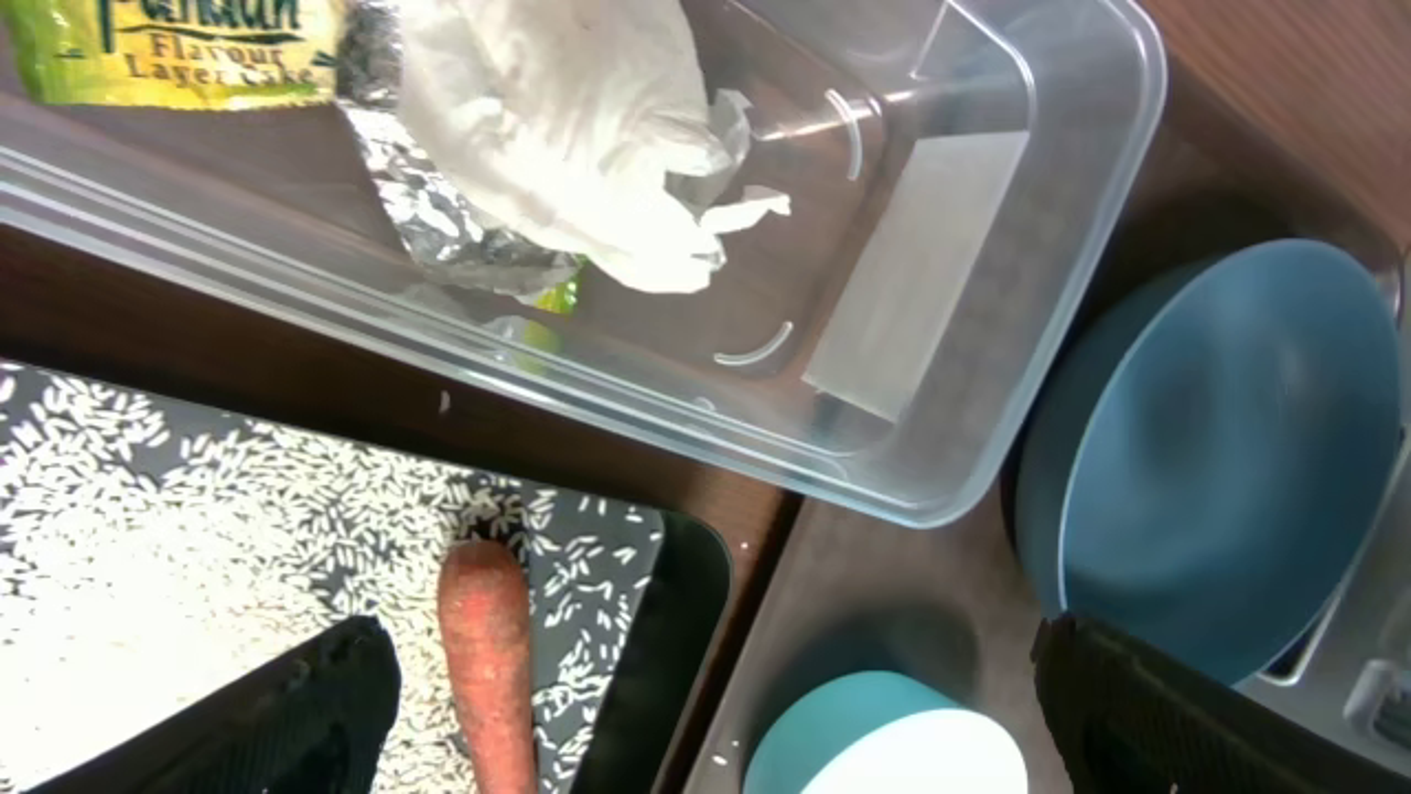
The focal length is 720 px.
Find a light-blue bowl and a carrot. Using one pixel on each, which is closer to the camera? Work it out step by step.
Light-blue bowl: pixel (1213, 442), depth ≈ 34.9 cm
Carrot: pixel (481, 594), depth ≈ 21.0 cm
Depths: 21.0 < 34.9
Closer to the camera: carrot
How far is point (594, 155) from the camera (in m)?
0.157
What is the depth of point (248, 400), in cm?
20.3
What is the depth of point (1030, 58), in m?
0.184
